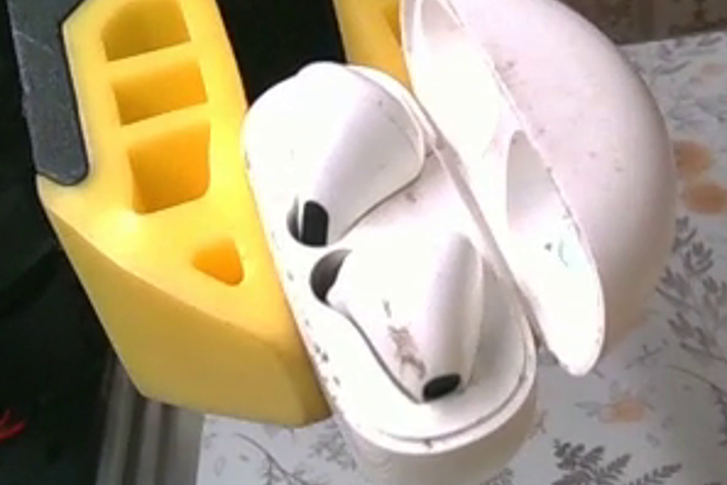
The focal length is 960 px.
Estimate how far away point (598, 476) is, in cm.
40.2
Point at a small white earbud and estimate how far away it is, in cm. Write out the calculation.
Location: (412, 290)
Opposite edges: (367, 344), (473, 249)
Size in the image = √((473 − 367)² + (344 − 249)²) = 142 px
True size ≈ 1.3 cm
Depth = focal length × true size ÷ size in the image = 960 × 1.3 ÷ 142 = 8.8 cm
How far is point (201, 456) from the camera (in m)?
0.430
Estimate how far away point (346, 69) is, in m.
0.099
